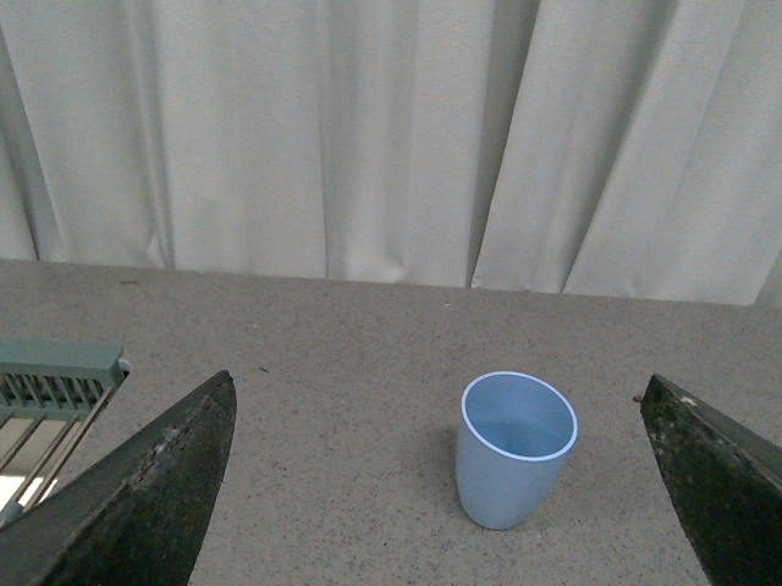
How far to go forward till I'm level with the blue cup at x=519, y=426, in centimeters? 20.1
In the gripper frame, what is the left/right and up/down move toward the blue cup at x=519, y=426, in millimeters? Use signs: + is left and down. -92, 205
